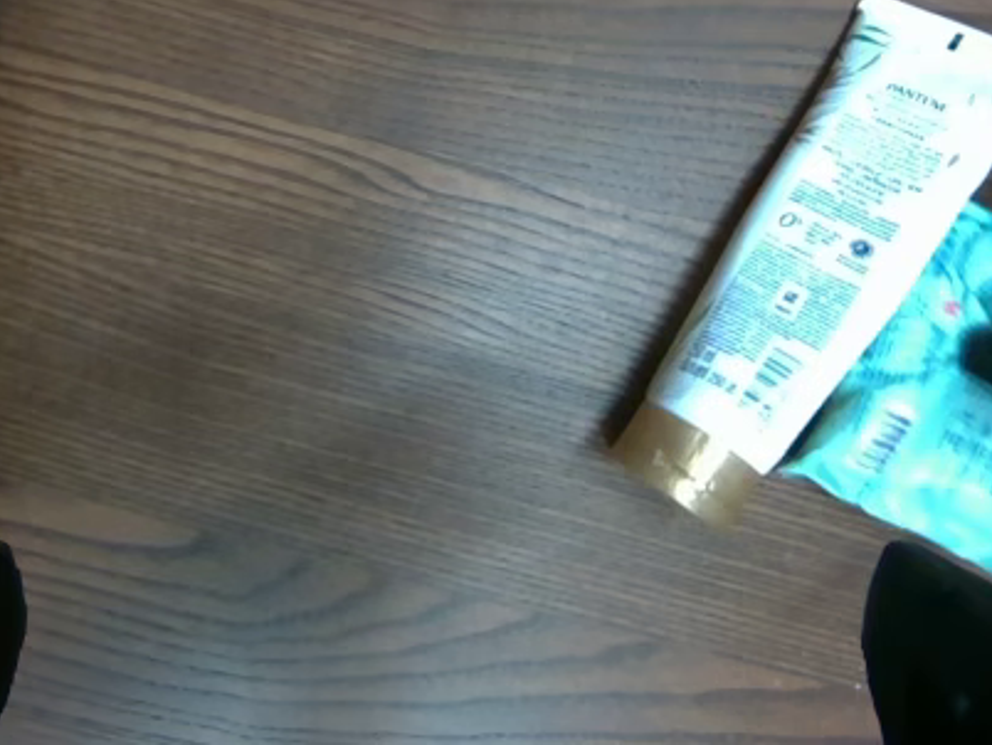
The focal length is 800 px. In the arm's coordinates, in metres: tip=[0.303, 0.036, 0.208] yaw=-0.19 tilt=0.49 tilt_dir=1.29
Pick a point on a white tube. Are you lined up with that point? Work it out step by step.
White tube: pixel (934, 94)
Where the gripper would land: (399, 408)
Error right in the picture ~ 0.192 m
Error up in the picture ~ 0.116 m
Picture right, in the arm's axes = (cos(yaw), sin(yaw)) = (cos(-0.19), sin(-0.19)) = (0.982, -0.189)
Picture up, in the arm's axes = (-sin(yaw), cos(yaw)) = (0.189, 0.982)
Move = error right * picture right + error up * picture up = 0.192 * (0.982, -0.189) + 0.116 * (0.189, 0.982) = (0.210, 0.078) m
New position = tip + move = (0.303, 0.036) + (0.210, 0.078) = (0.513, 0.114) m
Distance to move = sqrt(0.210**2 + 0.078**2) = 0.224 m
Lined up (within 0.02 m)? 0.224 >= 0.02, so no
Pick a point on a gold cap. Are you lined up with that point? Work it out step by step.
Gold cap: pixel (687, 465)
Where the gripper would land: (399, 408)
Error right in the picture ~ 0.097 m
Error up in the picture ~ -0.015 m
Picture right, in the arm's axes = (cos(yaw), sin(yaw)) = (cos(-0.19), sin(-0.19)) = (0.982, -0.189)
Picture up, in the arm's axes = (-sin(yaw), cos(yaw)) = (0.189, 0.982)
Move = error right * picture right + error up * picture up = 0.097 * (0.982, -0.189) + (-0.015) * (0.189, 0.982) = (0.092, -0.033) m
New position = tip + move = (0.303, 0.036) + (0.092, -0.033) = (0.395, 0.003) m
Distance to move = sqrt(0.092**2 + (-0.033)**2) = 0.098 m
Lined up (within 0.02 m)? 0.098 >= 0.02, so no
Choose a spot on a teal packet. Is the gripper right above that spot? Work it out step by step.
Teal packet: pixel (916, 435)
Where the gripper would land: (399, 408)
Error right in the picture ~ 0.186 m
Error up in the picture ~ -0.007 m
Picture right, in the arm's axes = (cos(yaw), sin(yaw)) = (cos(-0.19), sin(-0.19)) = (0.982, -0.189)
Picture up, in the arm's axes = (-sin(yaw), cos(yaw)) = (0.189, 0.982)
Move = error right * picture right + error up * picture up = 0.186 * (0.982, -0.189) + (-0.007) * (0.189, 0.982) = (0.181, -0.042) m
New position = tip + move = (0.303, 0.036) + (0.181, -0.042) = (0.484, -0.006) m
Distance to move = sqrt(0.181**2 + (-0.042)**2) = 0.186 m
Lined up (within 0.02 m)? 0.186 >= 0.02, so no
